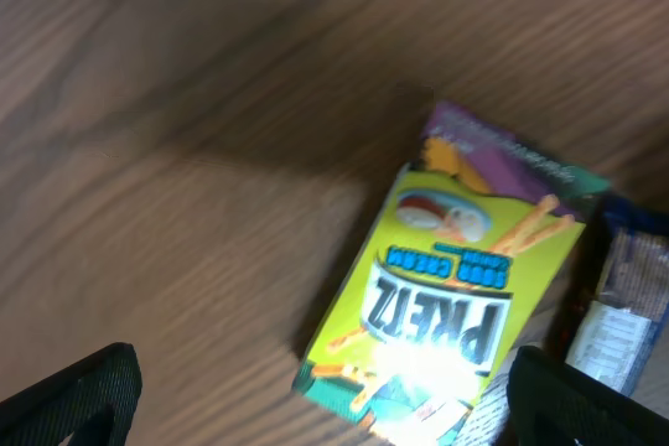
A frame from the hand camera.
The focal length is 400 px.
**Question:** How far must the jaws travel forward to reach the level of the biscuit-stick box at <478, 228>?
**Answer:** 0.085 m

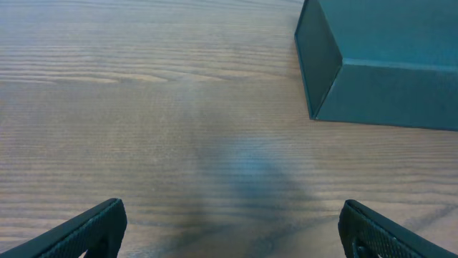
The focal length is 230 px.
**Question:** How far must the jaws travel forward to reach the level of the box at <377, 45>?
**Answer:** 0.158 m

